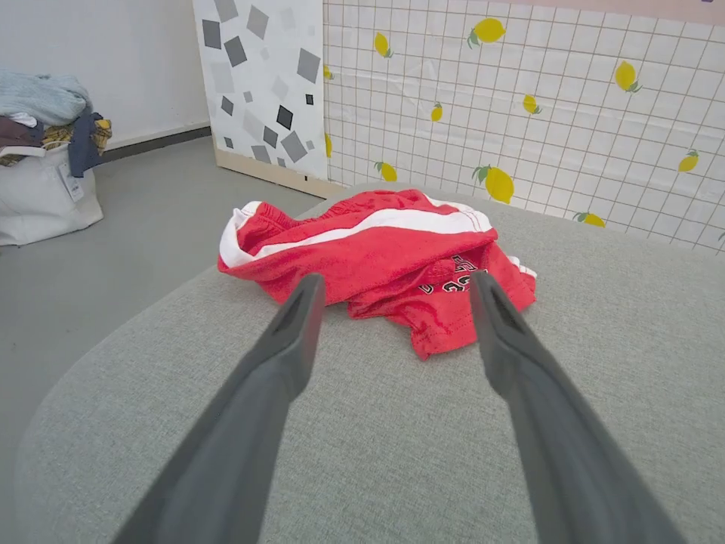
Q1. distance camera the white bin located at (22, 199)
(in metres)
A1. Approximately 0.98 m

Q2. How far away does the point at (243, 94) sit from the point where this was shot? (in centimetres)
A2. Approximately 125 cm

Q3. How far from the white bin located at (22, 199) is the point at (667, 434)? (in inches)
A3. Approximately 54 in

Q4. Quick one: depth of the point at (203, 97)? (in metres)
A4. Approximately 1.76 m

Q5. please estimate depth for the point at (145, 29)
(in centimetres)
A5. Approximately 143 cm

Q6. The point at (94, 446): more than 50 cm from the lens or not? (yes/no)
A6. No

